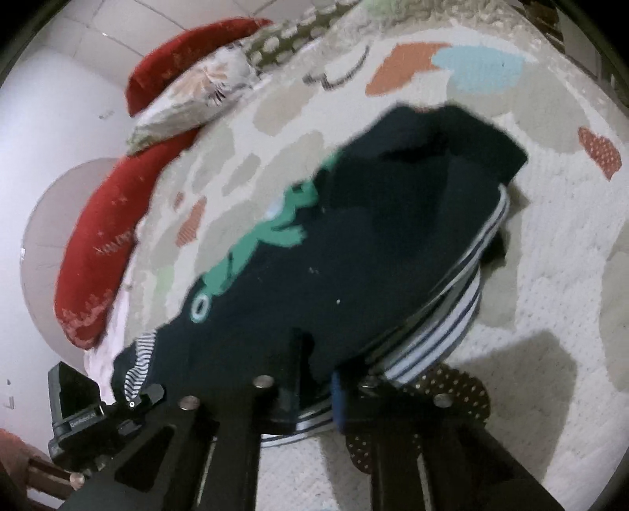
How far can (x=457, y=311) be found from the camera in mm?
93

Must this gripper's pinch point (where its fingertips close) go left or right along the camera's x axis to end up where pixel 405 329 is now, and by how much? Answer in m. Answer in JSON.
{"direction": "right", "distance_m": 0.040}

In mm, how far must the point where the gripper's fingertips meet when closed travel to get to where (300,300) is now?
23

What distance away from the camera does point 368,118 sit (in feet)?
0.578

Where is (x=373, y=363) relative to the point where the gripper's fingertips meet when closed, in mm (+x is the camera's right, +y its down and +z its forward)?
(27, 5, -29)

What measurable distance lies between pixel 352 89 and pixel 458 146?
18.8cm

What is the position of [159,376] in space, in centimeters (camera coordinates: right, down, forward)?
(-16.4, 11.4, 20.5)

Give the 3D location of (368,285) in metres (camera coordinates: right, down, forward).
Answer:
(0.027, 0.007, 0.112)

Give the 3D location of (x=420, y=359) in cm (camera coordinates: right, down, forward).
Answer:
(5.1, 4.1, 9.8)

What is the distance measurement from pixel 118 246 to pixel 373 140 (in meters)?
0.794

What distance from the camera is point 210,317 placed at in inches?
7.42

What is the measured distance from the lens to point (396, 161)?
104mm

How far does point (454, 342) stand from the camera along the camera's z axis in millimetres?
96

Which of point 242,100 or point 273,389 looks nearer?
point 273,389

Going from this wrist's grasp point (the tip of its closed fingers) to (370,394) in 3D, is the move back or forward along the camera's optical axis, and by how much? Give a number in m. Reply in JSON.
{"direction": "back", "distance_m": 0.055}

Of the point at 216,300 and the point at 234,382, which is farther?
the point at 216,300

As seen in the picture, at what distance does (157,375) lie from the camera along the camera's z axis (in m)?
0.207

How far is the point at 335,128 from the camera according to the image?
0.198 meters

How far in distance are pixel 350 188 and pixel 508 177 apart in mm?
85

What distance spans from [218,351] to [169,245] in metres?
0.287

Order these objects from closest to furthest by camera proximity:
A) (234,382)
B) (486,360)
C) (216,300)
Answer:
(486,360) → (234,382) → (216,300)

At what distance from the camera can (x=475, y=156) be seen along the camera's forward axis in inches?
3.10

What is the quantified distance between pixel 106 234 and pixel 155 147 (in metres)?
0.304

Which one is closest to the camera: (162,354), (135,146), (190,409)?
(190,409)

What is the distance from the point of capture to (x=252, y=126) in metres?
0.315

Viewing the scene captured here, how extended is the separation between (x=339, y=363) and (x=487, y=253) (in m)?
0.091

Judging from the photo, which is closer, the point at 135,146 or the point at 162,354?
the point at 162,354
